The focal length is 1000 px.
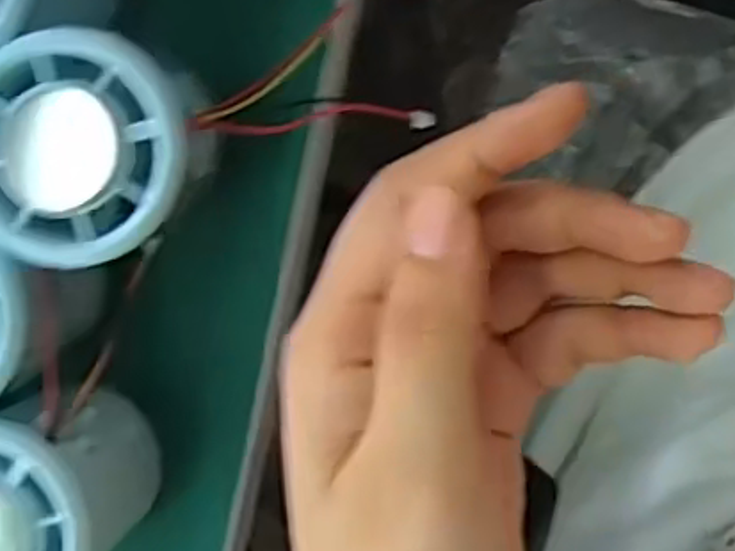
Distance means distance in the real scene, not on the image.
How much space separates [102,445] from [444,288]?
0.134m

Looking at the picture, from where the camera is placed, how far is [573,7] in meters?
0.446

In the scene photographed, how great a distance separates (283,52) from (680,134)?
0.187 meters

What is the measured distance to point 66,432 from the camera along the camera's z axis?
0.275 meters

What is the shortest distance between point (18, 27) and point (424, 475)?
145 mm

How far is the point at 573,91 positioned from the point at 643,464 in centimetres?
20.3

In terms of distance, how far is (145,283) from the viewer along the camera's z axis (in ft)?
0.999

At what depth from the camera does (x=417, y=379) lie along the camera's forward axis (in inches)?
7.76

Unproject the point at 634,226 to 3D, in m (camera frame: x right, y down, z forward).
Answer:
(0.058, -0.011, 0.215)

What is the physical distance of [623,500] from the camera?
371 mm

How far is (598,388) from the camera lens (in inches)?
16.05

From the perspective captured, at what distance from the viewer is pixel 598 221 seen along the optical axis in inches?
8.59

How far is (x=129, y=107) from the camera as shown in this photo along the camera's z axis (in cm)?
23.6

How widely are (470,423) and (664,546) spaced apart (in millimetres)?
172

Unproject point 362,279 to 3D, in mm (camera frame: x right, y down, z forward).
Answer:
(-1, 0, 209)

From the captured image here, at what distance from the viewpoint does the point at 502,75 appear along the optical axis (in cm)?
43.4

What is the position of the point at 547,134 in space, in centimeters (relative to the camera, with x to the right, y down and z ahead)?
(3.9, -3.1, 21.0)
